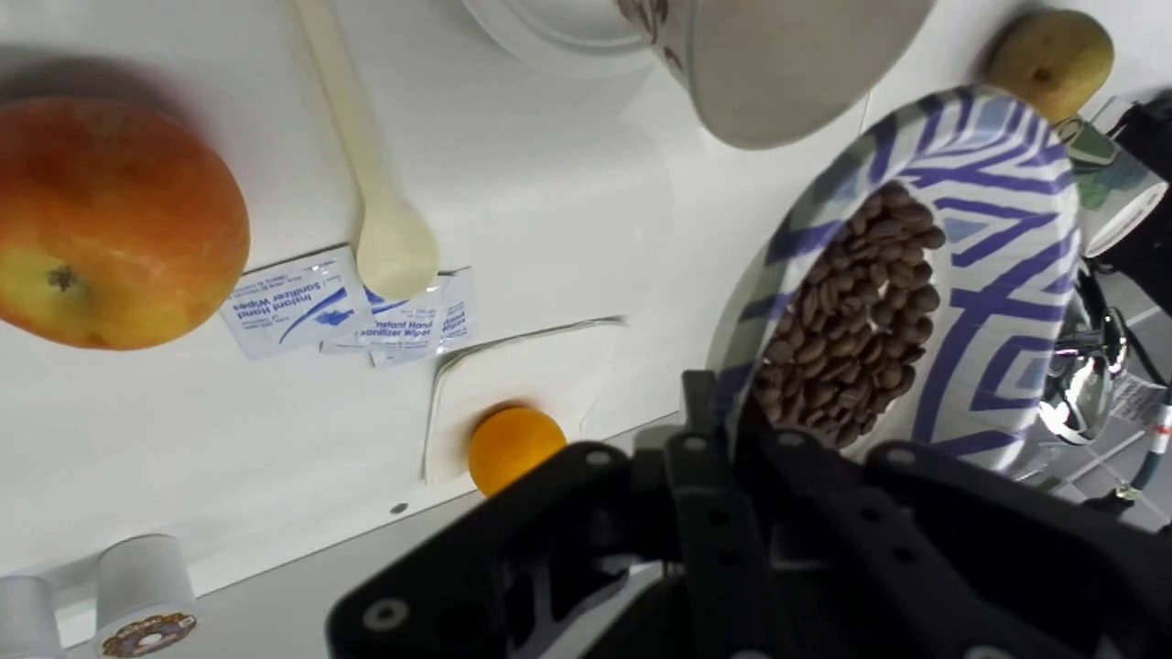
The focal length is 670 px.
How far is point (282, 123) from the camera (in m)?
0.233
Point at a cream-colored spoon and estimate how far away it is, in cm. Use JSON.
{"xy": [396, 241], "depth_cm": 28.6}
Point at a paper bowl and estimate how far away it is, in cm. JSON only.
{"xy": [966, 147], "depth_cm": 14.4}
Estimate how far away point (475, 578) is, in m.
0.092
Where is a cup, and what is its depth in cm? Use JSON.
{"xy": [148, 619], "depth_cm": 32.1}
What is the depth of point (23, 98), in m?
0.192
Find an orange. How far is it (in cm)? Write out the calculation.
Position in the image: (518, 436)
Endpoints: (470, 471), (548, 416)
Span in pixels = sqrt((548 - 470)^2 + (471 - 416)^2) = 95 px
True span ≈ 5.9 cm
Distance = focal length * true span / span in pixels = 670 * 5.9 / 95 = 41.6 cm
